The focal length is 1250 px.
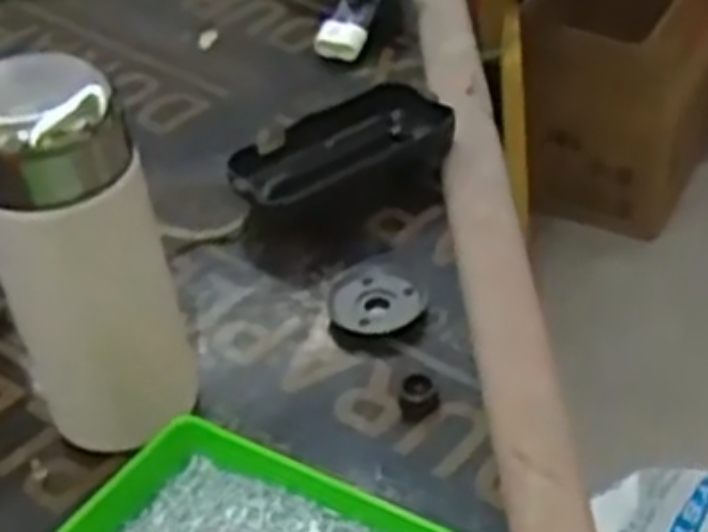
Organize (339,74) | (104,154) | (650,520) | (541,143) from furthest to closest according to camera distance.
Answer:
(541,143) > (650,520) > (339,74) > (104,154)

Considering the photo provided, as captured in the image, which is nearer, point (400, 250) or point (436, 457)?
point (436, 457)

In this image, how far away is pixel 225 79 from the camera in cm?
71.9

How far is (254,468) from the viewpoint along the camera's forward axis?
1.447ft

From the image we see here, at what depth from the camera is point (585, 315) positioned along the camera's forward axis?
1.745 m

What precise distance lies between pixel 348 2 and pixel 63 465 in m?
0.343

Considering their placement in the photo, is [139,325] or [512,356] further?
[512,356]

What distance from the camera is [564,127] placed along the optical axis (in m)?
1.763

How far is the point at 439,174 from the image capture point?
623 millimetres

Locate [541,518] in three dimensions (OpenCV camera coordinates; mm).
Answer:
(66, 89, 436)

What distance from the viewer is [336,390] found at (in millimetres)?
513

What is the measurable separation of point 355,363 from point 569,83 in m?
1.268

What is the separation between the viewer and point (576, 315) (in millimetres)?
1743

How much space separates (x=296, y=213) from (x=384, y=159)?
58 mm

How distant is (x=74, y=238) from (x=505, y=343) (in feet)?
0.612

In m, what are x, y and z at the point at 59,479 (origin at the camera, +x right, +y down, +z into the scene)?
(-0.112, 0.082, 0.493)

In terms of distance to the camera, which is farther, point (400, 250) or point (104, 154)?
point (400, 250)

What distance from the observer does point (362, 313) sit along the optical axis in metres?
0.541

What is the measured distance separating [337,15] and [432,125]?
13.1cm

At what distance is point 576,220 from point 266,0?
1212mm

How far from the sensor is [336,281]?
0.557 m

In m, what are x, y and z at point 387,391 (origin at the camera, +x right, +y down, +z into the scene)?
(0.014, 0.050, 0.503)

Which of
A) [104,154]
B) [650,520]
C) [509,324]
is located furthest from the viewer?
[650,520]
